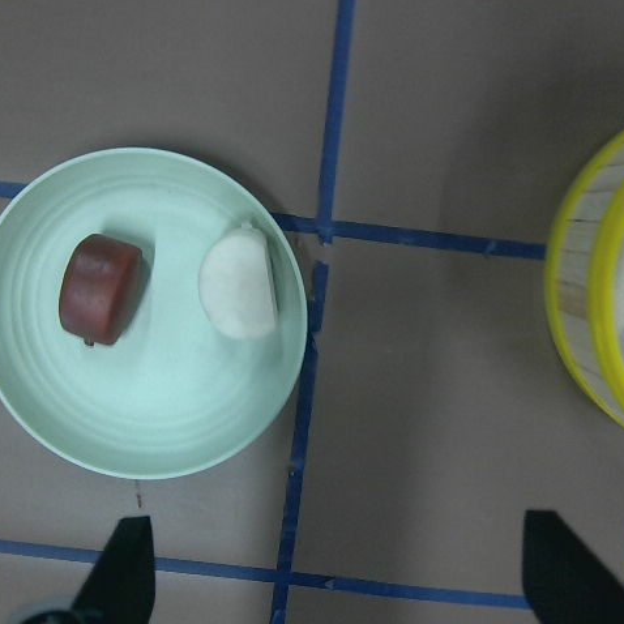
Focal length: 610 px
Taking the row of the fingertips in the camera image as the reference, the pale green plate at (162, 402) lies above it.
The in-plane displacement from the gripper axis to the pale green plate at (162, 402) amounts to 9.5 centimetres to the left and 2.8 centimetres down.
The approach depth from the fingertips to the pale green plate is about 23.3 centimetres.
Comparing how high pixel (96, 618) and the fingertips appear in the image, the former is lower.
